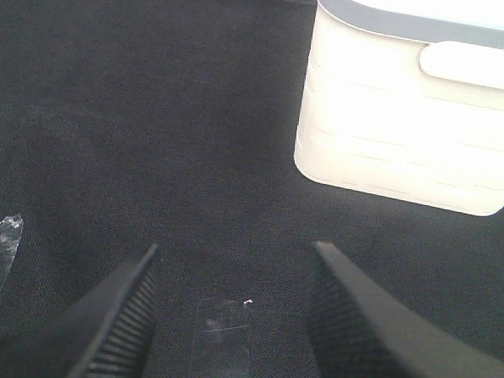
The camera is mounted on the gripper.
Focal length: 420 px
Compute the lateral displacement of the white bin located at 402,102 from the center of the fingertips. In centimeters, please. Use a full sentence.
The left-right offset of the white bin located at 402,102 with respect to the end effector is 13.4 centimeters to the right.

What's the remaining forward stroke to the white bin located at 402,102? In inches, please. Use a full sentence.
Projected onto the approach axis, the distance from the fingertips to the white bin located at 402,102 comes to 8.5 inches.

